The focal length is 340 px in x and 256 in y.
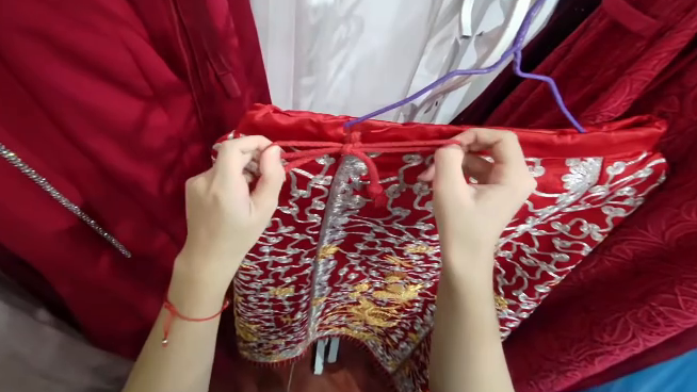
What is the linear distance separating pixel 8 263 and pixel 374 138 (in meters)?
0.522

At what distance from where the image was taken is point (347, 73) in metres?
0.621

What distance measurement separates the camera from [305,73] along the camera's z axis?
542mm

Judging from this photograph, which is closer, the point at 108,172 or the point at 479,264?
the point at 479,264

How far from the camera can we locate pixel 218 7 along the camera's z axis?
303 mm

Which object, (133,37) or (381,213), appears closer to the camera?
(133,37)

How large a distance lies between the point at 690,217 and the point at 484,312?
0.228 metres

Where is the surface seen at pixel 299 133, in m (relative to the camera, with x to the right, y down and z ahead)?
(-0.036, -0.060, 0.238)

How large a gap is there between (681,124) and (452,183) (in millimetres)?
254

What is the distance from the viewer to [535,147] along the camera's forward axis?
277 mm

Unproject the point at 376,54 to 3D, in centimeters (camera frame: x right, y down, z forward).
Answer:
(5.7, -35.9, 58.1)

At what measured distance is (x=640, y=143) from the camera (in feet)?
0.942

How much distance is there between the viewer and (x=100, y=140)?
32.0 centimetres

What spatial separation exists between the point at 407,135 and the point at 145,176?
0.327 metres

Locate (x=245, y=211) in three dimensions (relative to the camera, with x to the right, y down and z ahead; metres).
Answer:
(-0.070, 0.012, 0.239)

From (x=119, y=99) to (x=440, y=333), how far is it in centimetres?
38.2

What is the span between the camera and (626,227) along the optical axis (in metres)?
0.384

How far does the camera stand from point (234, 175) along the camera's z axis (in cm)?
22.3

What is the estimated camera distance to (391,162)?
0.946ft

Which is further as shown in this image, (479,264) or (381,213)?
(381,213)

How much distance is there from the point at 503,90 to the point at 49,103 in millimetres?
565
